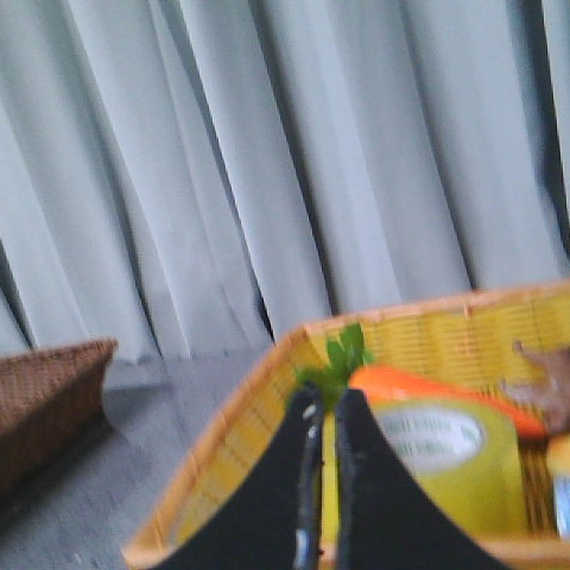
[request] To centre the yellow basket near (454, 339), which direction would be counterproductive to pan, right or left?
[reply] left
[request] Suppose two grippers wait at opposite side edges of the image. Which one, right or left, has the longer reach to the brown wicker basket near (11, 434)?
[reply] right
